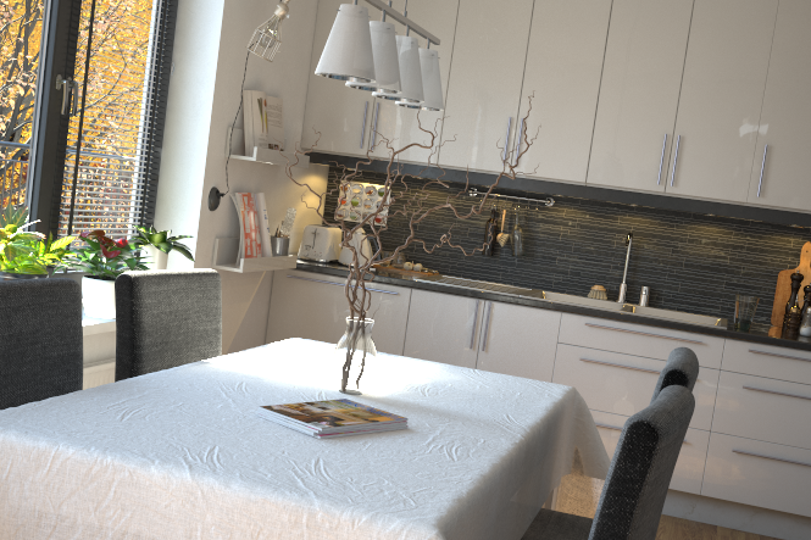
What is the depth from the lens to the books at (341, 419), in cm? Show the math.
Opposite edges: (258, 410), (406, 427)
Physical size across the view ~ 32.4 cm
Size in pixels = sqrt((406 - 258)**2 + (427 - 410)**2) = 149 px
Focal length ~ 1080 px
Depth = focal length * physical size / size in pixels = 1080 * 32.4 / 149 = 234.8 cm
